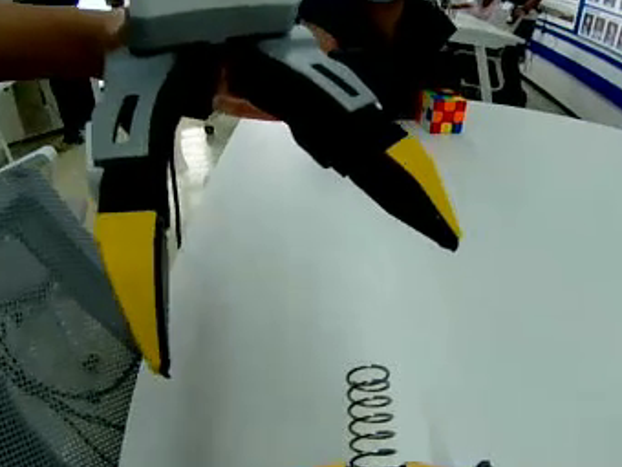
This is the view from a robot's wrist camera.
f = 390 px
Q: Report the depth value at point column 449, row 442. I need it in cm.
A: 20 centimeters
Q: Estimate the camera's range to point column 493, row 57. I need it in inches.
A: 78 inches
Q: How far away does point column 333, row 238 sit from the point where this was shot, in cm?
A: 36 centimeters
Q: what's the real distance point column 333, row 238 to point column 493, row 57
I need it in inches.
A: 87 inches
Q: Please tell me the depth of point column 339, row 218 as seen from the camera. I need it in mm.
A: 384 millimeters
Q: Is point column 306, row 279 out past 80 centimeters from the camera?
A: no
